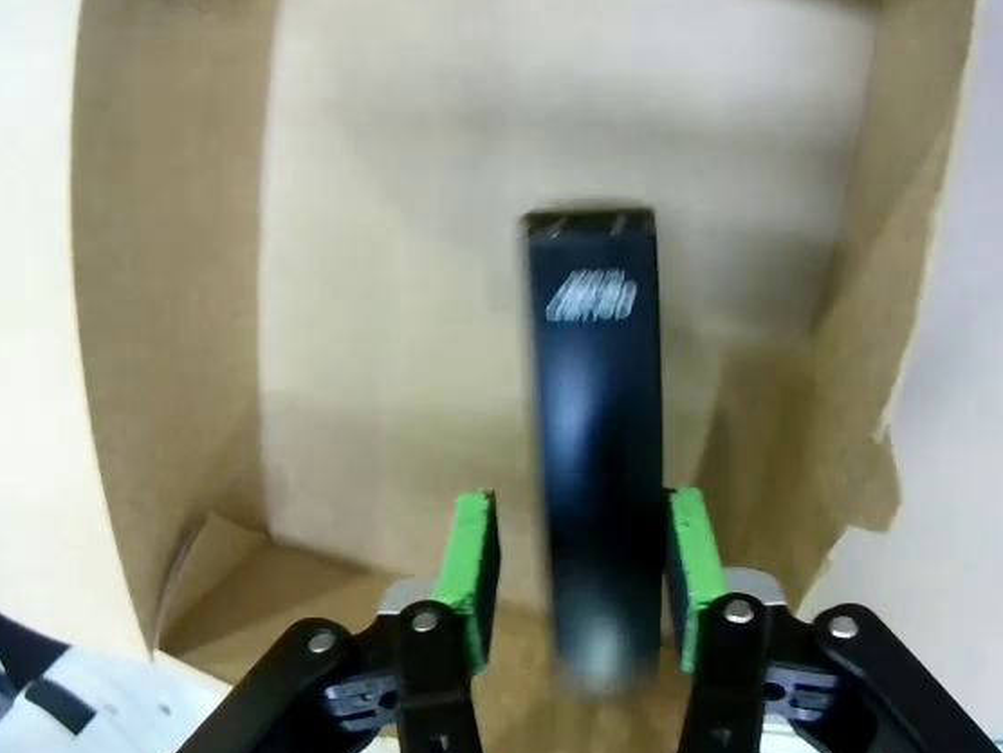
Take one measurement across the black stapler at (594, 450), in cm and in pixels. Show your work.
Actual size ~ 2.9 cm
Opposite edges: (539, 454), (661, 447)
Size in the image = sqrt((661 - 539)**2 + (454 - 447)**2) = 122 px
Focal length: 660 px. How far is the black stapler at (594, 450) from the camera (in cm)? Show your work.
Depth = focal length * actual size / size in the image = 660 * 2.9 / 122 = 15.7 cm
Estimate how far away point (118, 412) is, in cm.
15.4
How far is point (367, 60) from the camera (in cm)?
18.1
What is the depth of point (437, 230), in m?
0.20
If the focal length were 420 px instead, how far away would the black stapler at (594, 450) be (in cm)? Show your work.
Depth = focal length * actual size / size in the image = 420 * 2.9 / 122 = 10.0 cm
